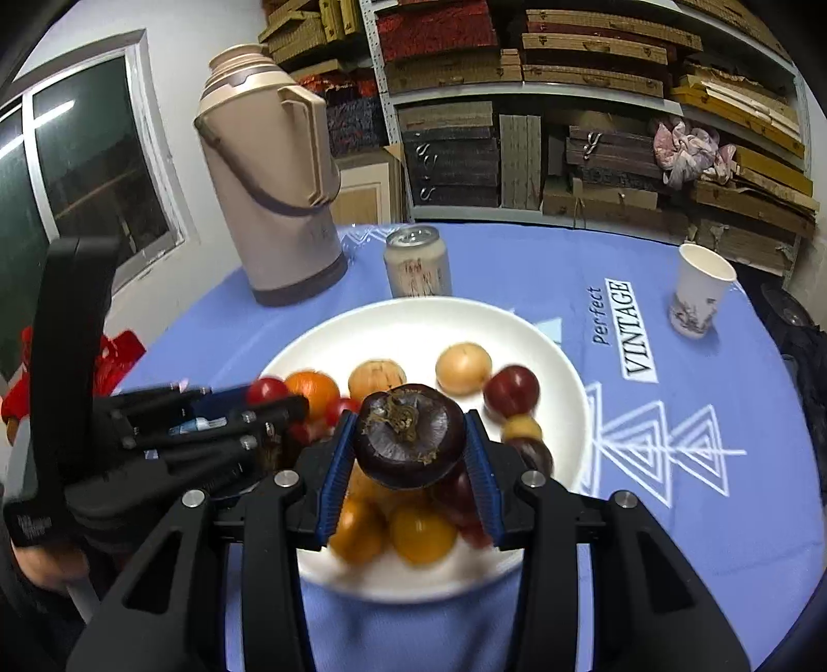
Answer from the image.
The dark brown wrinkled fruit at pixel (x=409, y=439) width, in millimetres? I'd put it at 38 mm.
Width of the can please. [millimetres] Somewhere near 60 mm.
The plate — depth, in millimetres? I'd say 302 mm.
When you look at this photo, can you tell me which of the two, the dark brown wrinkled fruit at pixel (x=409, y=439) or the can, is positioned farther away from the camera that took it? The can lies farther out.
